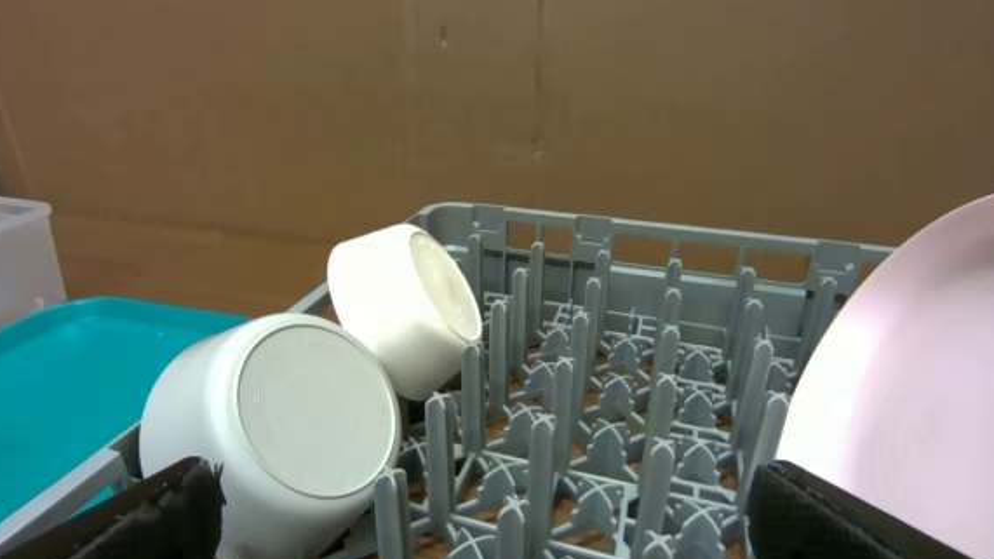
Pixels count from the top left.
Query: left/right distance from the fingertips to the white bowl @ (270,404)
Result: Left by 3.6 inches
Query: left/right distance from the fingertips to the plate @ (916,420)
Result: Right by 7.5 inches
Query: What's the forward offset of the plate @ (916,420) from the fingertips along the tool axis?
Result: 5.0 inches
Query: Given the gripper's current pointing direction, how far ahead of the fingertips is the white bowl @ (270,404)?
Result: 4.8 inches
